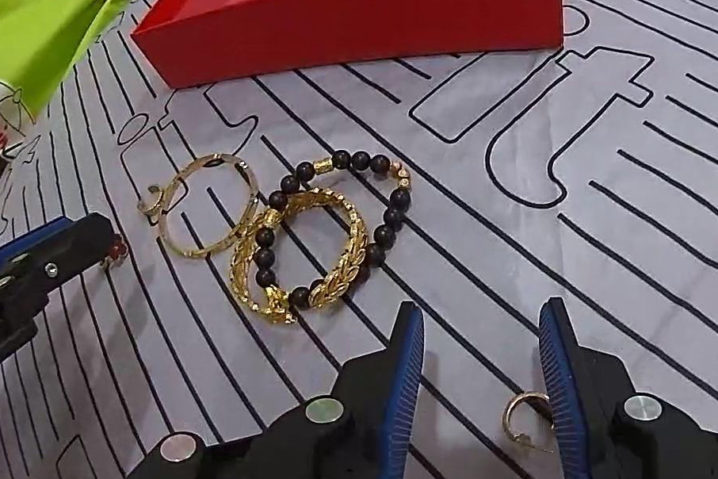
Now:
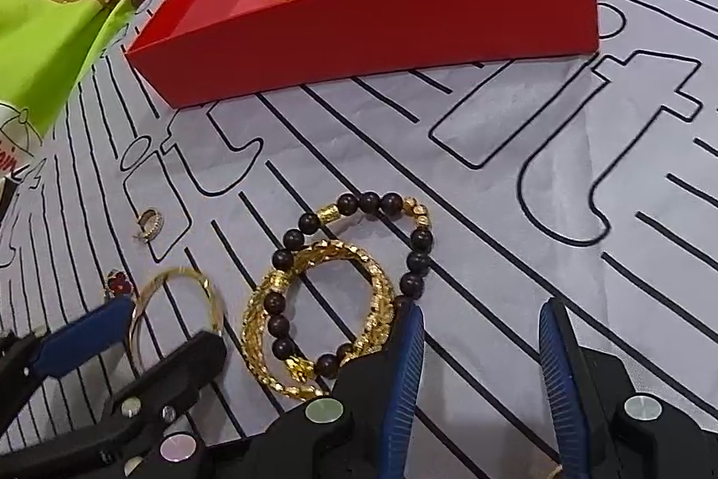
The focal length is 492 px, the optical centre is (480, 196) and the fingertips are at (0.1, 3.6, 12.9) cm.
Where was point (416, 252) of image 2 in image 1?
[392, 209]
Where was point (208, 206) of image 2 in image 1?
[204, 176]
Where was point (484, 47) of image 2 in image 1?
[460, 40]
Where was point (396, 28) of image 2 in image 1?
[382, 21]
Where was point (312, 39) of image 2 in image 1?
[304, 28]
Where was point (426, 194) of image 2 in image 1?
[405, 163]
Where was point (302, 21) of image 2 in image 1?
[295, 12]
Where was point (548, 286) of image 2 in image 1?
[511, 242]
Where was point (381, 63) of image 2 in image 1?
[367, 52]
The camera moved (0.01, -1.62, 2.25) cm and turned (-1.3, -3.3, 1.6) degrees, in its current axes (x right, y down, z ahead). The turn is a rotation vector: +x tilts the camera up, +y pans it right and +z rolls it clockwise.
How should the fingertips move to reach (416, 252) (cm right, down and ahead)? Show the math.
In image 1: (392, 209)
Lens distortion: small
With the camera's turn undone = (392, 209) rotated by (1.3, 3.3, -1.6) degrees = (421, 200)
Disparity in y = 200 - 252 = -52 px
Pixels from centre = 200 - 196 = 4 px
Depth = (focal length * move down - pixels from centre * move ahead) / disparity = (492 * (-1.62) - 4 * 2.25) / (-52) = (-797.04 - 9) / (-52) = -806.04 / (-52) = 15.5 cm
Right of the camera = (x - centre x) * depth / focal length = (416 - 480) * 15.5 / 492 = -2.0 cm
Down from the camera = (y - centre y) * depth / focal length = (252 - 196) * 15.5 / 492 = 1.8 cm
From the fingertips = (right, down, depth) - fingertips = (-2.0, 1.8, 15.5) - (0.1, 3.6, 12.9) = (-2.1, -1.8, 2.6) cm
Between the fingers? no
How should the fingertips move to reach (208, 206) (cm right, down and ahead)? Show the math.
In image 1: (204, 176)
Lens distortion: too large to triangulate
Depth by eye ≈ 20.2 cm
Right of the camera ≈ -12.6 cm
Down from the camera ≈ 0.5 cm
From the fingertips = (right, down, depth) - fingertips = (-12.6, 0.5, 20.2) - (0.1, 3.6, 12.9) = (-12.7, -3.1, 7.3) cm
Between the fingers? no
